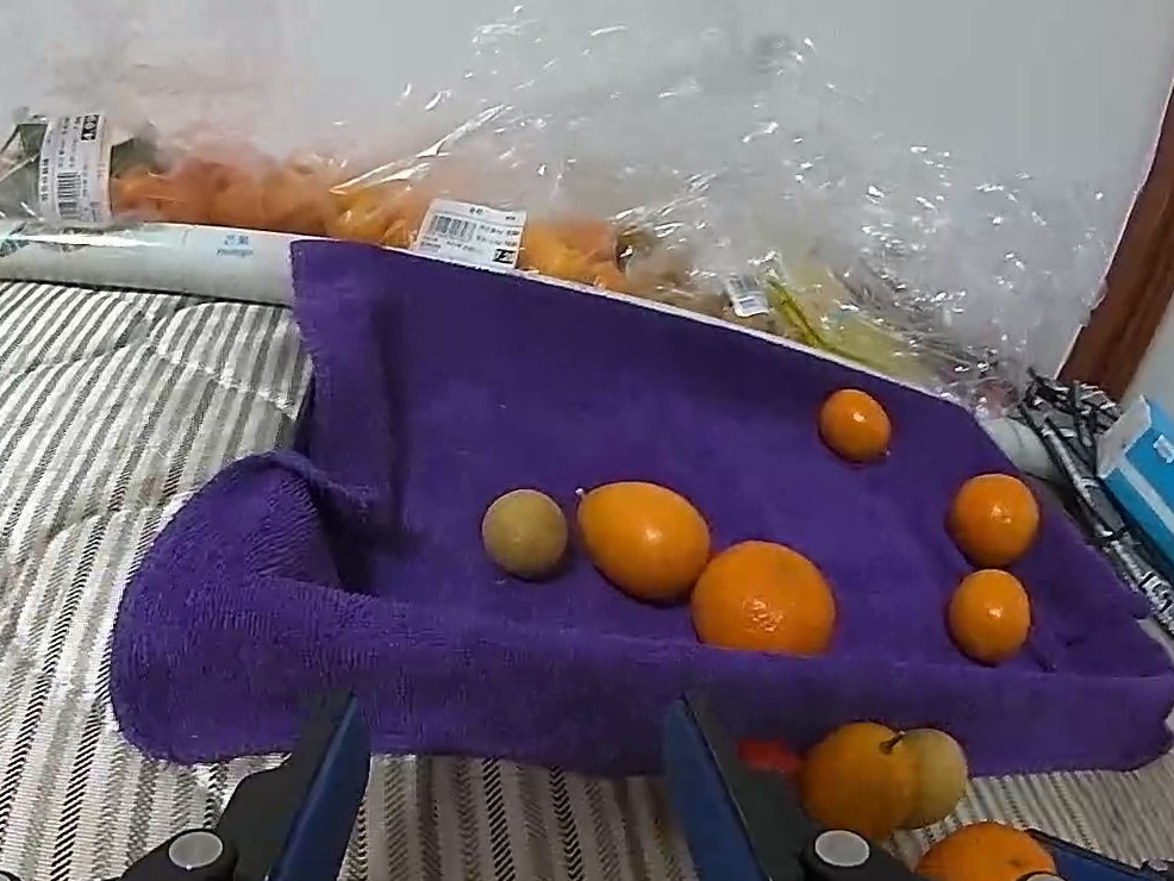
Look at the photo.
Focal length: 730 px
Input: Moving the smooth orange fruit at (x=757, y=595) horizontally to reach the purple towel at (x=335, y=562): right or left?
[A] right
[B] left
Output: B
Input: Is the smooth orange fruit at (x=757, y=595) on the right-hand or left-hand side of the small yellow-green fruit at (x=526, y=530) in this picture?
[A] right
[B] left
Output: A
Input: The small yellow-green fruit at (x=526, y=530) wider than 1 cm?
[A] Yes
[B] No
Output: A
